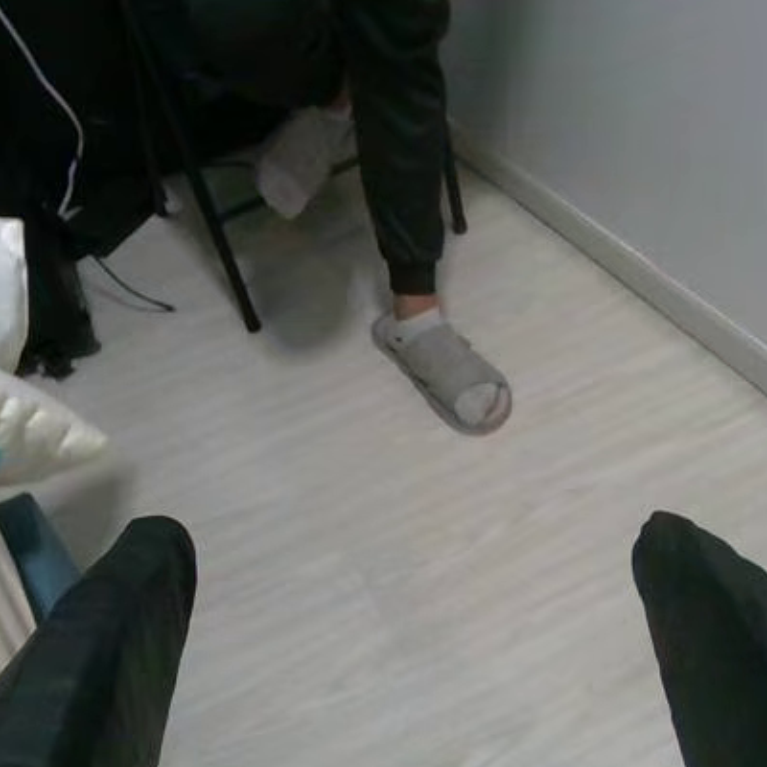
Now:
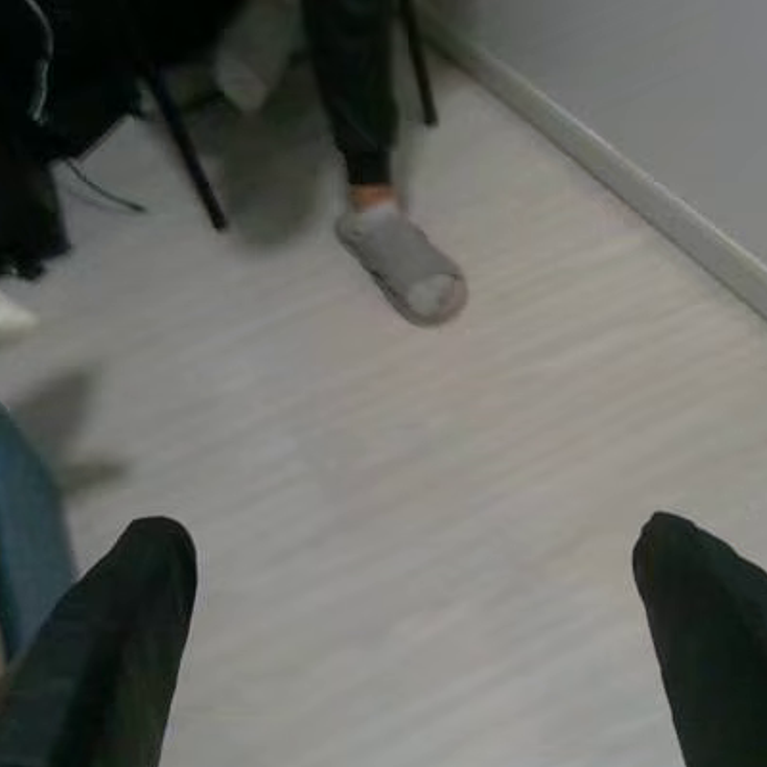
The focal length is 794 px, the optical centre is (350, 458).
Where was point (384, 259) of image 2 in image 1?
[429, 367]
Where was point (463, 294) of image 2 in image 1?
[508, 402]
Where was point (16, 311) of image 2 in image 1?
[89, 432]
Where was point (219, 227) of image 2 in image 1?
[253, 329]
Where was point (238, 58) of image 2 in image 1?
[282, 169]
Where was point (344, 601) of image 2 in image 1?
[409, 728]
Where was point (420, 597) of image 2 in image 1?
[490, 724]
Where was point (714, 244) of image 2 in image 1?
[759, 358]
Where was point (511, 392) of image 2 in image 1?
[565, 504]
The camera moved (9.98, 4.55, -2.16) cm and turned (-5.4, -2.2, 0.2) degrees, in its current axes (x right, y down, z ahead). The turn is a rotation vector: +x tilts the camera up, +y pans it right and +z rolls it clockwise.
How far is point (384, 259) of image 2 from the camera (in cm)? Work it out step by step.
Same point in image 1: (429, 367)
Lens distortion: small
Without the rotation = (429, 367) rotated by (5.4, 2.2, -0.2) degrees = (461, 289)
Shift in x = 461 - 384 = 77 px
Pixels from centre = 461 - 350 = 111 px
Depth = (focal length · move right - pixels from centre · move ahead) / shift = (794 · 9.98 - 111 · (-2.16)) / 77 = (7924.12 - (-239.76)) / 77 = 8163.88 / 77 = 106.0 cm
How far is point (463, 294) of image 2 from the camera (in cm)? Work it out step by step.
Same point in image 1: (508, 402)
Lens distortion: small
Without the rotation = (508, 402) rotated by (5.4, 2.2, -0.2) degrees = (542, 325)
Shift in x = 542 - 463 = 79 px
Pixels from centre = 542 - 350 = 192 px
Depth = (focal length · move right - pixels from centre · move ahead) / shift = (794 · 9.98 - 192 · (-2.16)) / 79 = (7924.12 - (-414.72)) / 79 = 8338.84 / 79 = 105.6 cm
